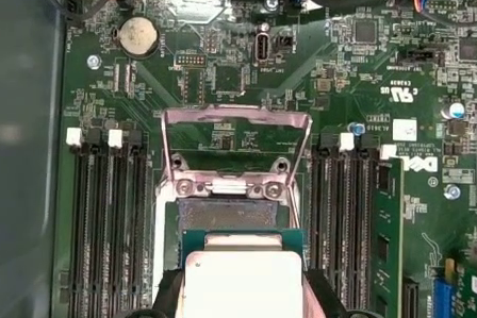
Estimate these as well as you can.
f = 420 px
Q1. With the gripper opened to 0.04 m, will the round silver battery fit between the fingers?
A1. yes

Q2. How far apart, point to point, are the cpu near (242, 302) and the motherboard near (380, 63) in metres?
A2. 0.148 m

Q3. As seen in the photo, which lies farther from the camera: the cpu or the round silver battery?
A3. the round silver battery

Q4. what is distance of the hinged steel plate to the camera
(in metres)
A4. 0.226 m

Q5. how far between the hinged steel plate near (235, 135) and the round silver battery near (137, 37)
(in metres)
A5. 0.073 m

